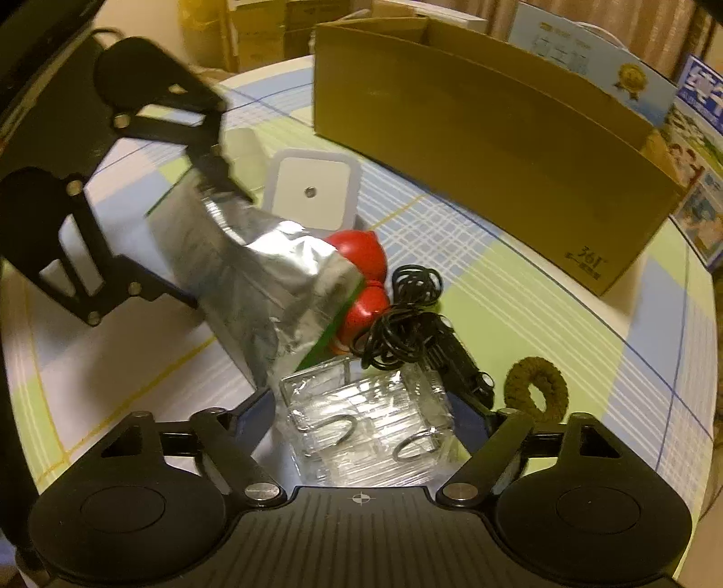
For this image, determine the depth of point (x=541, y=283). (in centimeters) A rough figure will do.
24
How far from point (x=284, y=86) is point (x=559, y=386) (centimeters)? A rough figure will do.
50
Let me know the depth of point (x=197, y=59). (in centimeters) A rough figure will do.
119
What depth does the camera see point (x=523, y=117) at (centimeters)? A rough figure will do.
19
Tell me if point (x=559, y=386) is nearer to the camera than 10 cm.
No
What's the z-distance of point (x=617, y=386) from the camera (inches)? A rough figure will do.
8
